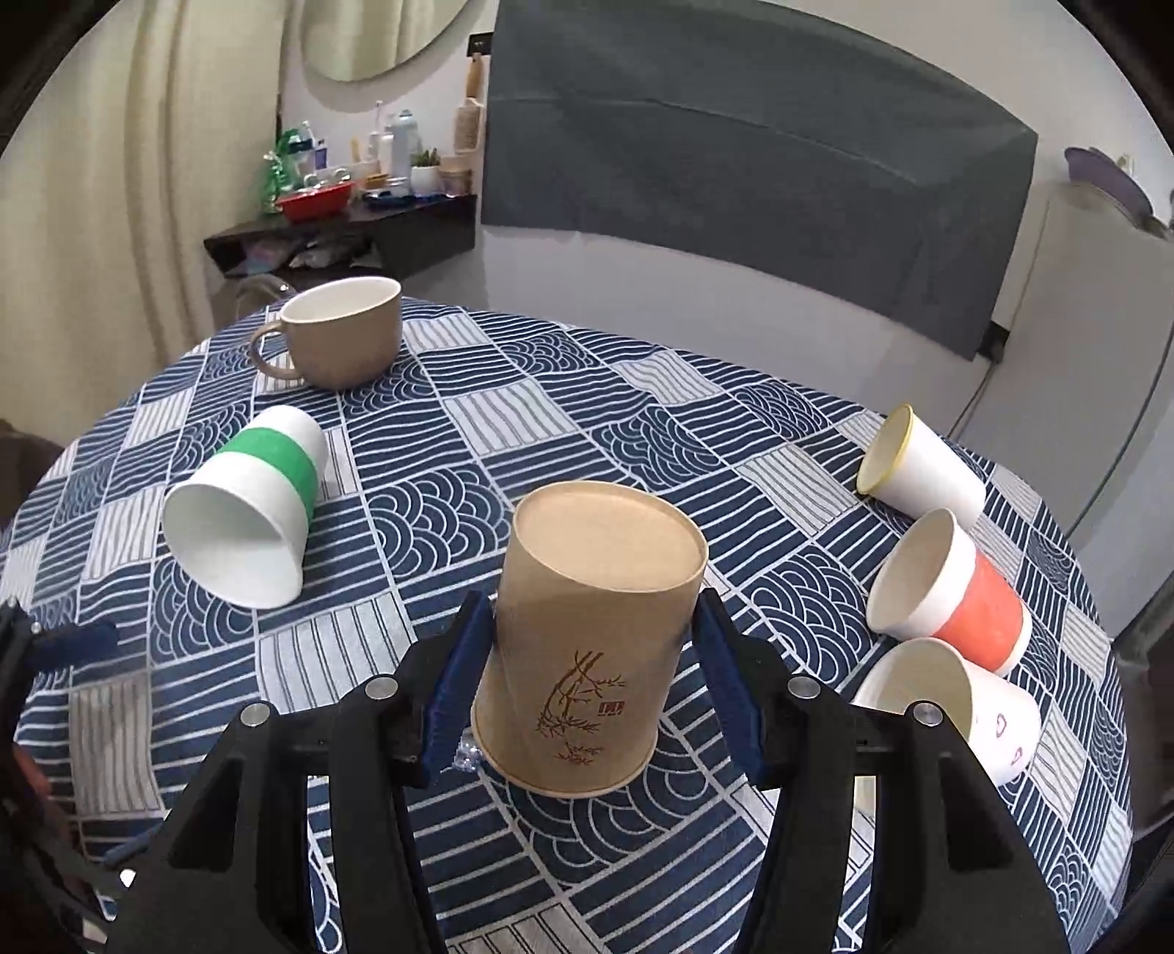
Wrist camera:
| width of the tan paper cup at pixel (605, 564) (m) | 0.05 |
| the tan paper cup at pixel (605, 564)/the brown mug at pixel (344, 326) closer to camera | tan paper cup |
| distance the yellow-rimmed cup at pixel (910, 468) to the tan paper cup at pixel (605, 564) (m) | 0.26 |
